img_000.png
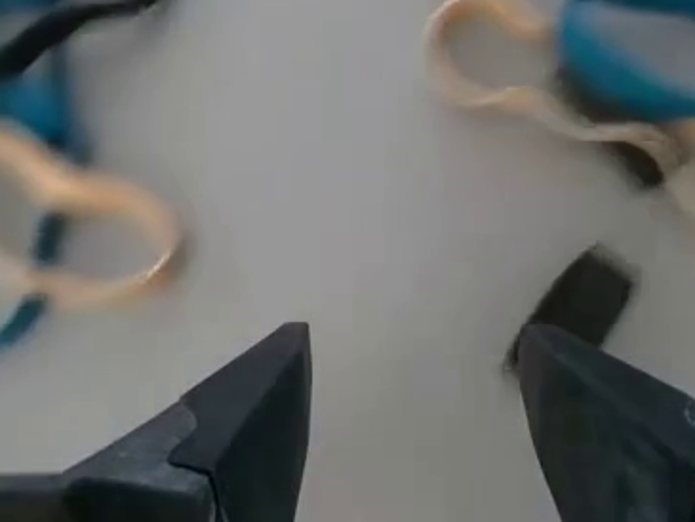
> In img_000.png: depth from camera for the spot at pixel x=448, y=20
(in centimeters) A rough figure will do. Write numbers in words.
Twenty-four centimetres
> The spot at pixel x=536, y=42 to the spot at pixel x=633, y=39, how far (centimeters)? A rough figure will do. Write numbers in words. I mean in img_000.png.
Four centimetres
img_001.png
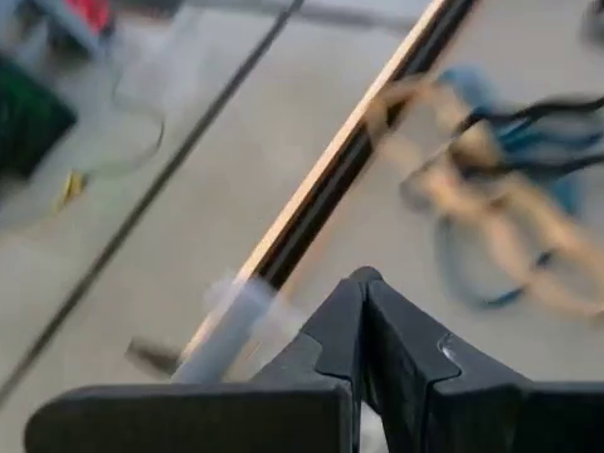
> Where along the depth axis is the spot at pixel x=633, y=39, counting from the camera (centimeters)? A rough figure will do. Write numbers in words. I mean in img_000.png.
Twenty-four centimetres
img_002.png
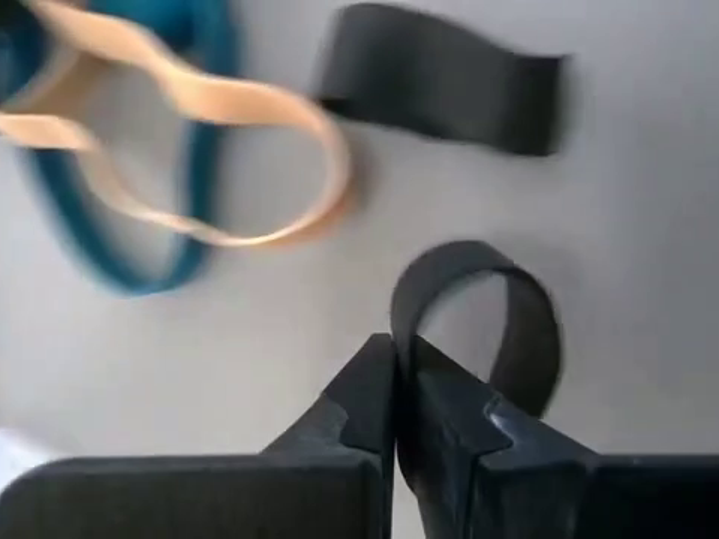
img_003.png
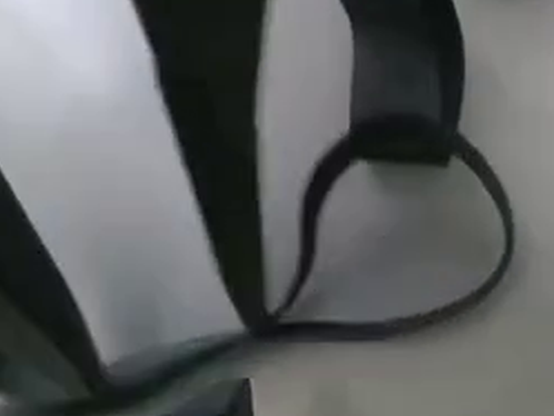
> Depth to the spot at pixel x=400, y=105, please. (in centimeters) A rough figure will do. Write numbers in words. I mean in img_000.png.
Twenty-four centimetres
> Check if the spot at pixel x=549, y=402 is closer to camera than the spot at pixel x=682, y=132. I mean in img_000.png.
Yes
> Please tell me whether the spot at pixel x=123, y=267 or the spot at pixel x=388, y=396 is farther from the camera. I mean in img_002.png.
The spot at pixel x=123, y=267
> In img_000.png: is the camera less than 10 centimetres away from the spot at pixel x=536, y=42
No
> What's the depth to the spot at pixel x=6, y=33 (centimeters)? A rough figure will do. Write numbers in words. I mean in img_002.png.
Fourteen centimetres
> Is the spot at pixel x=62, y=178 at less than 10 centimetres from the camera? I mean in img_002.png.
No
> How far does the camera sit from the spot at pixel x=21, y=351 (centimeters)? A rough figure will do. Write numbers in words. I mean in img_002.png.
Twenty-one centimetres
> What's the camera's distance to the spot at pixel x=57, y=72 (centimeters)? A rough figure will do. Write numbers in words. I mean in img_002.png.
Fifteen centimetres
